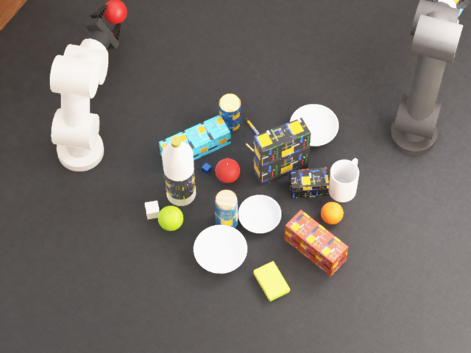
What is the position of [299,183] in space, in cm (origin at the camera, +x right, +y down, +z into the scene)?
(19.2, 2.1, 351.2)

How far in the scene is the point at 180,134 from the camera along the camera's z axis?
11.786ft

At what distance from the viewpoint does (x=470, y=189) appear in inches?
140.59

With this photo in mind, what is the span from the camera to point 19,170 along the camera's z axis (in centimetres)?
361.5

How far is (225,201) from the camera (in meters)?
3.388

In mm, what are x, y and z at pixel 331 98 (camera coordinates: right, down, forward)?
(305, -246, 3735)

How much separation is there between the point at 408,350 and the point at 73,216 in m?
1.064

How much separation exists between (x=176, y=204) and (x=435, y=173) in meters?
0.794

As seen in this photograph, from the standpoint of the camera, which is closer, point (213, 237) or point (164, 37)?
point (213, 237)

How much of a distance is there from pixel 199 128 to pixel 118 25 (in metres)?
0.462

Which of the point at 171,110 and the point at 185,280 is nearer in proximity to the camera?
the point at 185,280

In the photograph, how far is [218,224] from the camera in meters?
3.489

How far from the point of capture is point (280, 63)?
3.803 m

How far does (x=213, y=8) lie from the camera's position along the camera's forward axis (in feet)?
12.840

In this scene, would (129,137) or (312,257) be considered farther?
(129,137)

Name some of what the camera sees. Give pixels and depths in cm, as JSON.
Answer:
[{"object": "bowl", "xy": [260, 214], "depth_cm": 353.0}]

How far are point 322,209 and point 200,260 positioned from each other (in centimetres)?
39.4

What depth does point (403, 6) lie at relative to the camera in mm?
3911
